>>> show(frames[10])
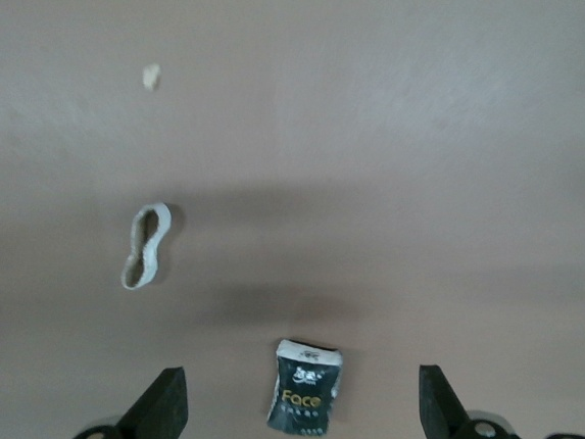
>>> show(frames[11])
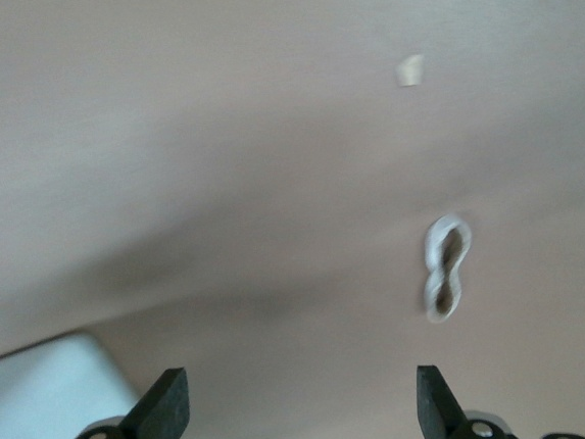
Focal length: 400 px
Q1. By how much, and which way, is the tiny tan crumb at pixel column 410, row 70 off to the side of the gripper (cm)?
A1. Right by 6.0 cm

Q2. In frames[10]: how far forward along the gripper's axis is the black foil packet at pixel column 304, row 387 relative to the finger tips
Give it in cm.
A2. 15.0 cm

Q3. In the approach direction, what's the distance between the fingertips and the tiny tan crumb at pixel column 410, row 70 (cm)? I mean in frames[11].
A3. 8.6 cm

